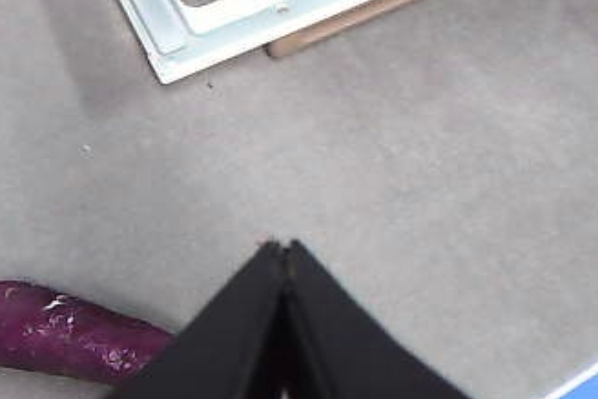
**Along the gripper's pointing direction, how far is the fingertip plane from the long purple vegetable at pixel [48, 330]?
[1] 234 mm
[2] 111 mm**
1

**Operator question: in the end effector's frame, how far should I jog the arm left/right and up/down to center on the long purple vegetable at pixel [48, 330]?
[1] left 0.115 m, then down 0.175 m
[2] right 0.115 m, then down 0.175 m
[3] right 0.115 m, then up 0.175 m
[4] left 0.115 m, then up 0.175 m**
1

